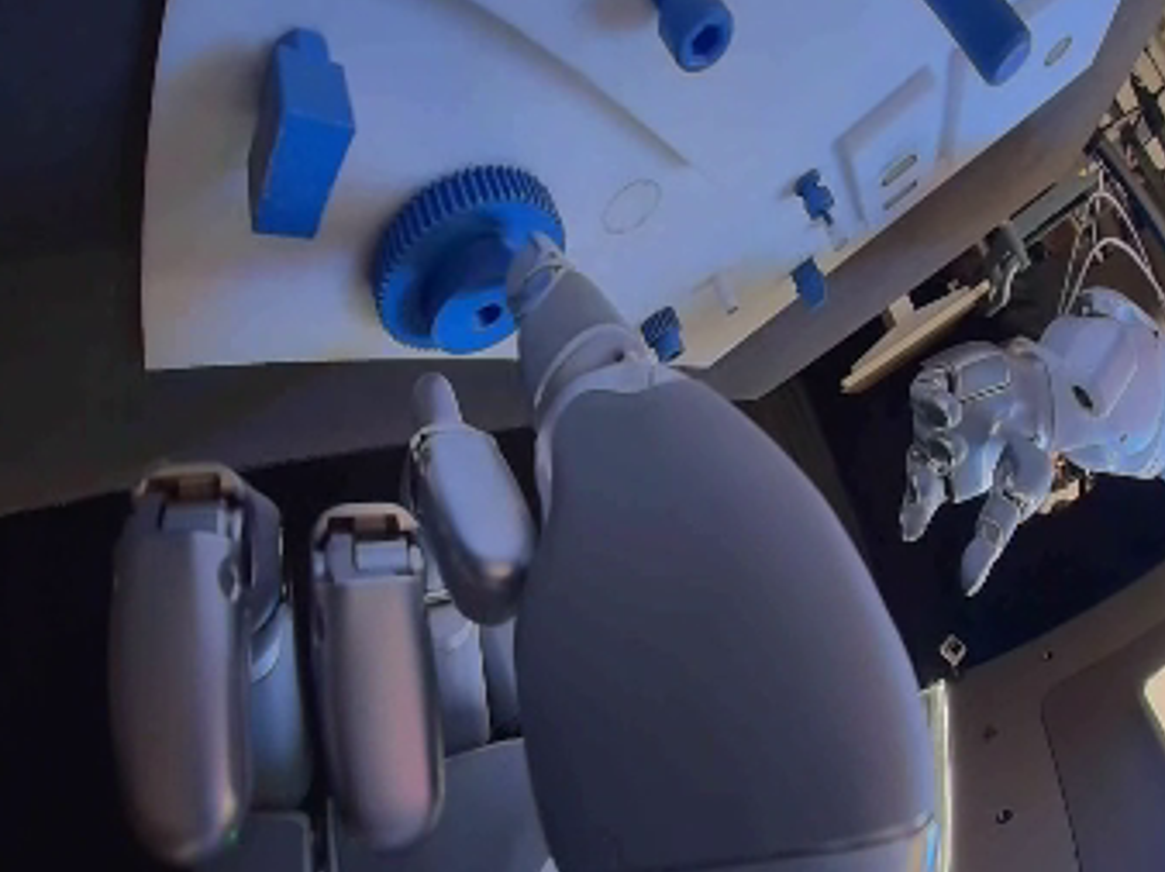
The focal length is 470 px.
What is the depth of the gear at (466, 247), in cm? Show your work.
Actual span ≈ 5.4 cm
Edge pixels: (409, 347), (514, 165)
Apparent span = √((514 − 409)² + (347 − 165)²) = 210 px
Distance from the camera = focal length × actual span ÷ apparent span = 470 × 5.4 ÷ 210 = 12.1 cm
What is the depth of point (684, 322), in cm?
27.7
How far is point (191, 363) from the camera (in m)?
0.115
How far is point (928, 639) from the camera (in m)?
2.272
